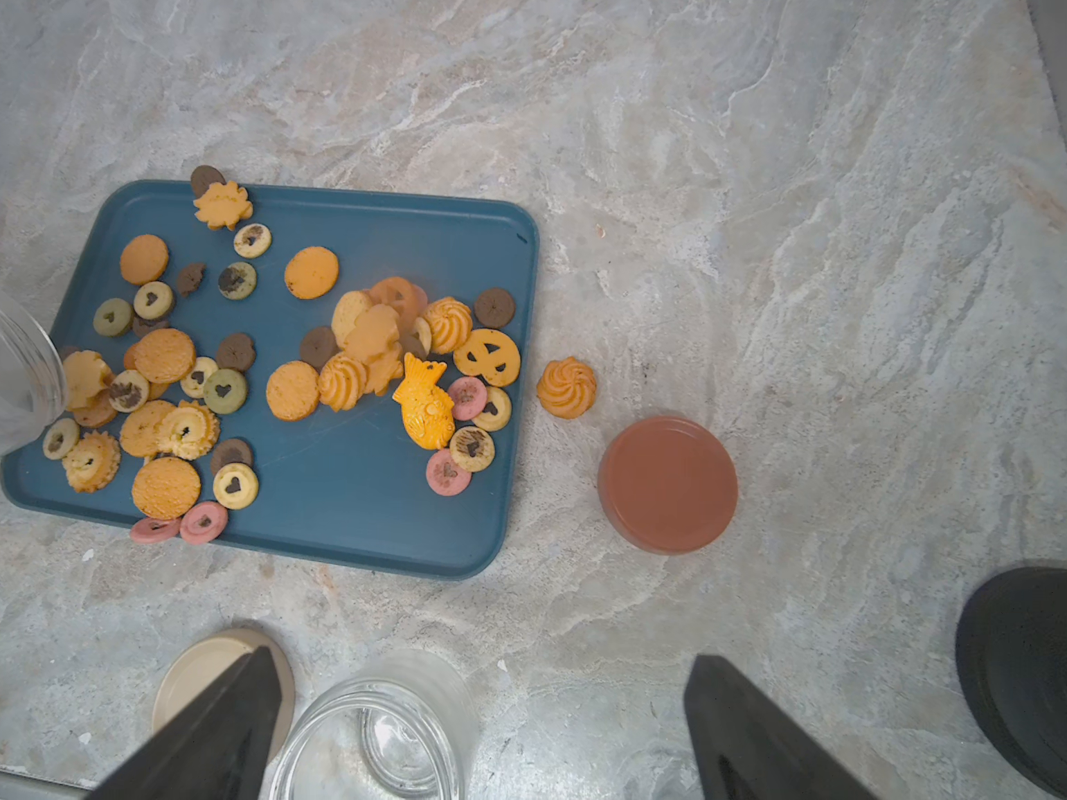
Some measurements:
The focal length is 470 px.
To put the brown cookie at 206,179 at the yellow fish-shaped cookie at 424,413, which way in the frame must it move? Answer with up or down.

down

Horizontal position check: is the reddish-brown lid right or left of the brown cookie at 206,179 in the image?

right

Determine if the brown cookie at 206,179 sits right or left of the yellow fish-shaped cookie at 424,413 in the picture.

left

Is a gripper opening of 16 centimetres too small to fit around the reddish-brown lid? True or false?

false

